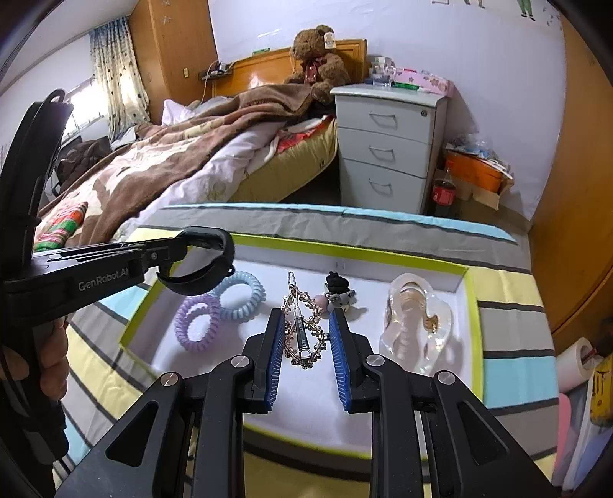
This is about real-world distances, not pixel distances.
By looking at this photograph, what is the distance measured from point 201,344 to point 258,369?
0.411ft

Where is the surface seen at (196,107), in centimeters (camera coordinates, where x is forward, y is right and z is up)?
(138.6, -82.5, 113.9)

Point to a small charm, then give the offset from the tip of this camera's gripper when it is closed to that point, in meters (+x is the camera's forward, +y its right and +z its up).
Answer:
(336, 294), offset (0.054, 0.024, 0.008)

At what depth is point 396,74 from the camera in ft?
2.500

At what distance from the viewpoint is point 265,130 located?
2.429ft

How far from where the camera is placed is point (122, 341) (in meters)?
0.150

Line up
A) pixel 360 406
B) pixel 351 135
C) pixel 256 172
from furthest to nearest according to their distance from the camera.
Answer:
1. pixel 351 135
2. pixel 256 172
3. pixel 360 406

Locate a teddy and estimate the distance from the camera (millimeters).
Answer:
(317,58), 792 millimeters

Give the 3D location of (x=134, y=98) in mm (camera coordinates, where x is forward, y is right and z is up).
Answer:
(1525, -1762, 1646)

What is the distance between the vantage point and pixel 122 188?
1.842 feet

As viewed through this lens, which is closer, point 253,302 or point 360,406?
point 360,406

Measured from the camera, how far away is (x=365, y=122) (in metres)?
0.754

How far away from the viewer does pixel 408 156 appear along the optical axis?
746 mm

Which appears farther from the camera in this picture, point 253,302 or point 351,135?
point 351,135

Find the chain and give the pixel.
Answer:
[304,326]

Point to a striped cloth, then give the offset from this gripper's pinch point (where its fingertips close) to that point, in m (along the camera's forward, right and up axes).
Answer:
[383,226], offset (0.130, 0.089, 0.073)

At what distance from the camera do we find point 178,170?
0.642m

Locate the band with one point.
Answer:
(202, 264)

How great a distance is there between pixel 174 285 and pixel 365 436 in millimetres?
165

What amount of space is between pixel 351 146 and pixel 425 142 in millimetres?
305

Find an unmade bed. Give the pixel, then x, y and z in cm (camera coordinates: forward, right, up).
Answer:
[183,161], at (69.3, -42.3, 33.5)

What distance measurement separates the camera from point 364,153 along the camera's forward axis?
0.851m

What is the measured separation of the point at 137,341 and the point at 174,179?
55.2 centimetres
